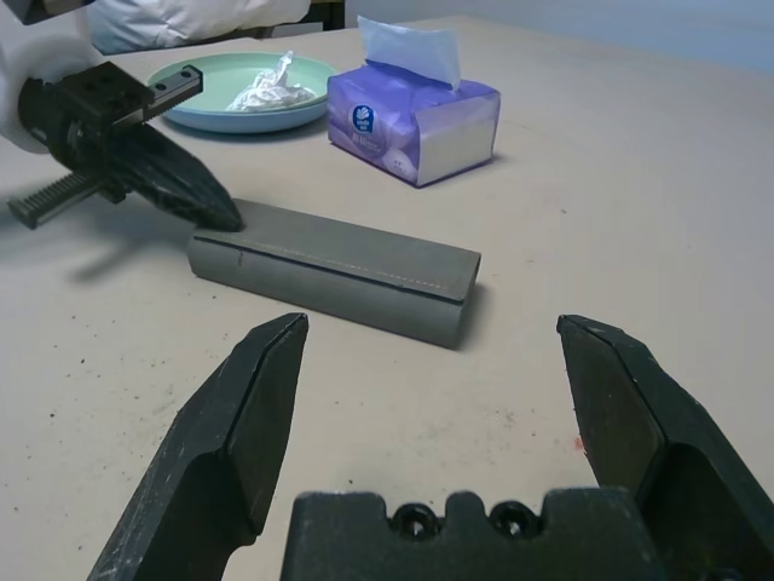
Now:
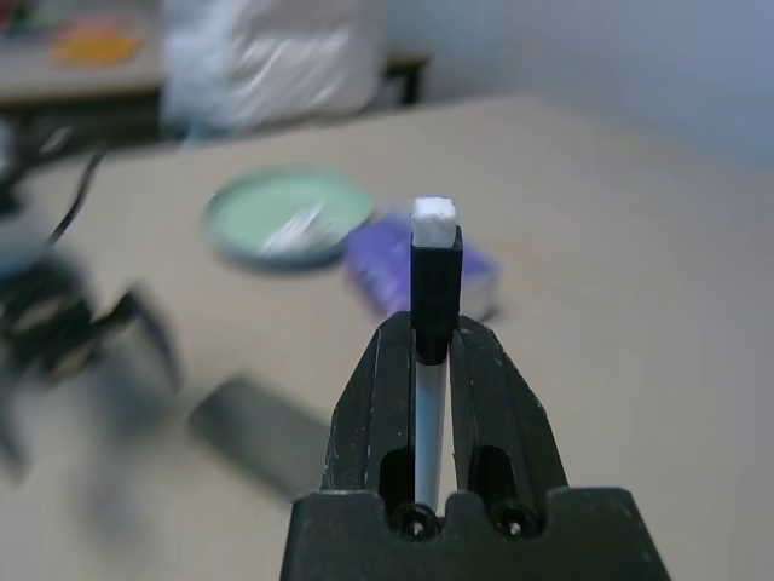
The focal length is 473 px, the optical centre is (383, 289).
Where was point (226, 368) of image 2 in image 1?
hidden
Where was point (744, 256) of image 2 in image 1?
[702, 118]
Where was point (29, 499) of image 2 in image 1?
out of view
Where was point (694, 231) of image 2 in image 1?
[652, 104]
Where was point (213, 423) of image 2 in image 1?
[220, 239]
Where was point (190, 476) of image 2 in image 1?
[199, 302]
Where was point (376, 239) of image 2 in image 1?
[364, 78]
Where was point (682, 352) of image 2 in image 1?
[682, 179]
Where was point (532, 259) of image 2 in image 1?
[514, 124]
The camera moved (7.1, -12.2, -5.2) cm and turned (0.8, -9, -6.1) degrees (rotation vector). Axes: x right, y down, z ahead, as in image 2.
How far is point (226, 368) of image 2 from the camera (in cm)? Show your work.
Same point in image 1: hidden, so can't triangulate
Estimated depth ≈ 38.5 cm
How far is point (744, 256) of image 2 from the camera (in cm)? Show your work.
Same point in image 1: (702, 118)
Lens distortion: small
Corrected for the turn = (702, 118) rotated by (-0.8, 9, 6.1) degrees = (841, 146)
Parallax in y = 146 − 256 = -110 px
Pixels from centre = 146 − 289 = -143 px
Depth = (focal length × move down − pixels from centre × move ahead) ÷ parallax = (473 × (-12.2) − (-143) × (-5.2)) ÷ (-110) = (-5770.6 − 743.6) ÷ (-110) = -6514.2 ÷ (-110) = 59.2 cm
